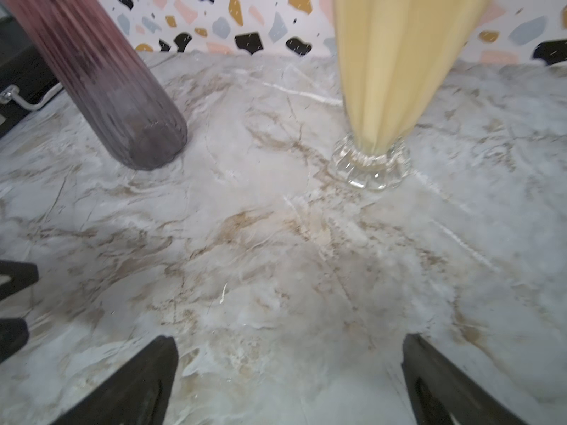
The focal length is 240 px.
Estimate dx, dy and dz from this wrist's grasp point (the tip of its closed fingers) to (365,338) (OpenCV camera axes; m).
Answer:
(0.067, 0.049, 0.104)

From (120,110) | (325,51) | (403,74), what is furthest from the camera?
(325,51)

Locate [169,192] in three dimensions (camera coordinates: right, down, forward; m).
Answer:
(-0.144, -0.024, 0.307)

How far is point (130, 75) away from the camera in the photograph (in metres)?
0.255

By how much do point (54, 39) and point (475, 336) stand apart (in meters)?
0.429

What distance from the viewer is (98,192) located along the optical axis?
322 mm

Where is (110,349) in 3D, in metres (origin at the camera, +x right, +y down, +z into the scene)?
(-0.158, 0.117, 0.222)

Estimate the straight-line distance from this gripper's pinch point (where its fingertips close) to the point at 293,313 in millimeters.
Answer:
127

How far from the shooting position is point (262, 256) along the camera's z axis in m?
0.248

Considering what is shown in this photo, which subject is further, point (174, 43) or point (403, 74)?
point (174, 43)

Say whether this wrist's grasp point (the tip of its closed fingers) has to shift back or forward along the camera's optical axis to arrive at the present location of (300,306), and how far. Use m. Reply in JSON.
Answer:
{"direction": "forward", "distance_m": 0.124}

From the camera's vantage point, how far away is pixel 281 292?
228 mm

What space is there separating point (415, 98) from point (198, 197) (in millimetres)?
245

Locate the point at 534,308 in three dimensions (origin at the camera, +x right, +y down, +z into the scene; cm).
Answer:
(21.1, 7.5, 19.5)

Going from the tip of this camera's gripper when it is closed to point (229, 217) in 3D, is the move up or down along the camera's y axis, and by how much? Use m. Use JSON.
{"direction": "up", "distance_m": 0.045}

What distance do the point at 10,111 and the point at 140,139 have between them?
32.7cm

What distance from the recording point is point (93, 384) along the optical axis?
210 millimetres

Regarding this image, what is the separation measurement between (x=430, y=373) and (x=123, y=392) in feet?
0.305

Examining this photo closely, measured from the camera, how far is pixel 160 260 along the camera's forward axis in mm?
261

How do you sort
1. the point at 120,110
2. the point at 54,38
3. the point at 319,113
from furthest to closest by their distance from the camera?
1. the point at 319,113
2. the point at 120,110
3. the point at 54,38

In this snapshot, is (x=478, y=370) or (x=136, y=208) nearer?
(x=478, y=370)

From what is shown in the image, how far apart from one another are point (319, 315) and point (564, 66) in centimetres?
48.7

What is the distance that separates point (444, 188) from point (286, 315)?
0.213m

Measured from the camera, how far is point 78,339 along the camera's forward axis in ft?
0.757

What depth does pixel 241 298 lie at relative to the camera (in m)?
0.230

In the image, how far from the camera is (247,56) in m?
0.451

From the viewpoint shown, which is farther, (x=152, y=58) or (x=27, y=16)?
(x=152, y=58)
